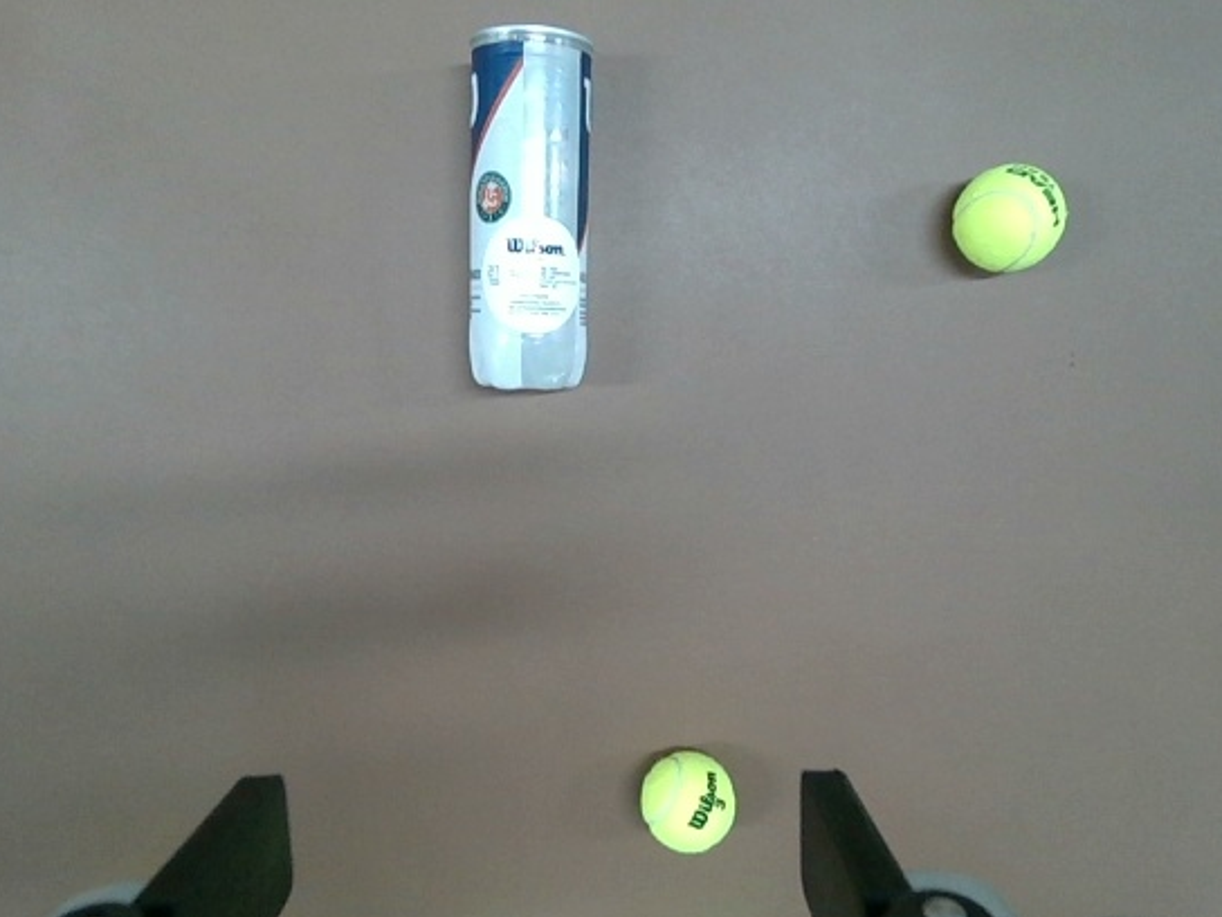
Figure out the length of the can at (531, 122).
Options: 21.2 cm | 14.9 cm | 10.4 cm
21.2 cm
Not the length, the width: how wide is the can at (531, 122)?
Options: 4.2 cm | 7.2 cm
7.2 cm
So how far away from us is the can at (531, 122) in this picture?
Options: 31.8 cm | 135.7 cm | 51.6 cm | 83.7 cm
51.6 cm
What distance separates the tennis ball at (1009, 216) from the can at (531, 122)?
Options: 56.3 cm | 198.6 cm | 105.7 cm | 30.0 cm
30.0 cm
